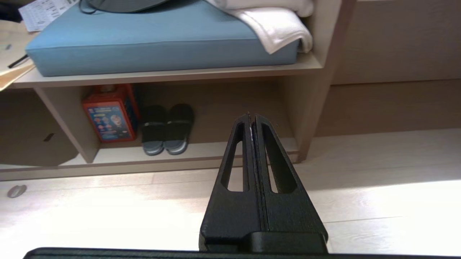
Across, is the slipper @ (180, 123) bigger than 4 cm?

Yep

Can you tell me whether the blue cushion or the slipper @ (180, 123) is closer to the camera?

The blue cushion

